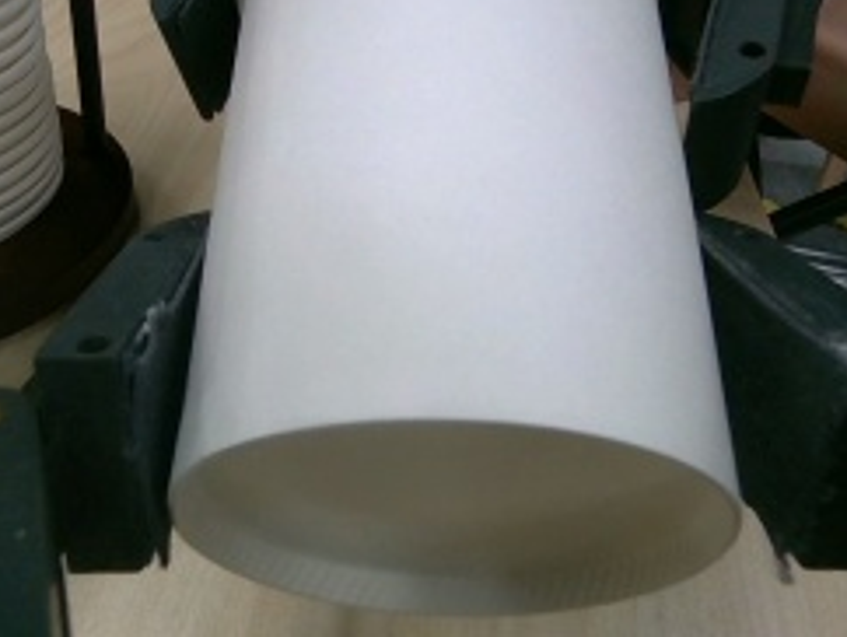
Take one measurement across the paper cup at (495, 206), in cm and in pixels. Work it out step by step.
True size ≈ 4.6 cm
Edge pixels: (215, 206), (687, 206)
Size in pixels = 687 - 215 = 472 px
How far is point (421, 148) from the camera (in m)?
0.065
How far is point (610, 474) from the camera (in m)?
0.061
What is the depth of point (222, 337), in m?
0.067
